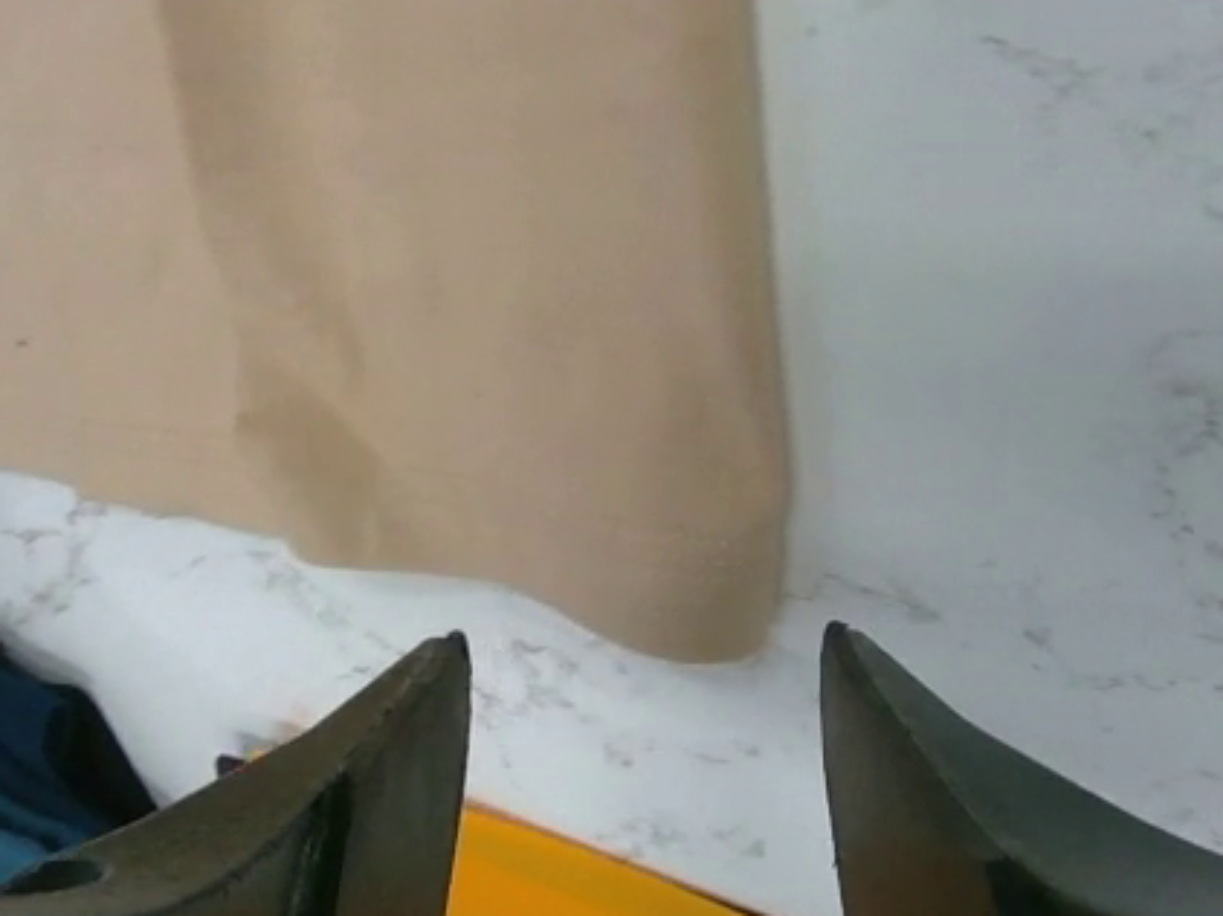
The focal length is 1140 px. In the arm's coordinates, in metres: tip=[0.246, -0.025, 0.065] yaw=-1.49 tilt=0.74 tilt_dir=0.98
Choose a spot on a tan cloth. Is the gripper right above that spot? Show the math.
Tan cloth: pixel (253, 172)
Going straight down, the gripper lands at: (839, 509)
Offset right in the picture: about -0.138 m
Offset up in the picture: about 0.044 m
Picture right, in the arm's axes = (cos(yaw), sin(yaw)) = (cos(-1.49), sin(-1.49)) = (0.081, -0.997)
Picture up, in the arm's axes = (-sin(yaw), cos(yaw)) = (0.997, 0.081)
Move = offset right * picture right + offset up * picture up = -0.138 * (0.081, -0.997) + 0.044 * (0.997, 0.081) = (0.033, 0.141) m
Target = tip + move = (0.246, -0.025) + (0.033, 0.141) = (0.279, 0.116) m
Distance to move = sqrt(0.033^2 + 0.141^2) = 0.145 m
Lined up (within 0.02 m)? 0.145 >= 0.02, so no
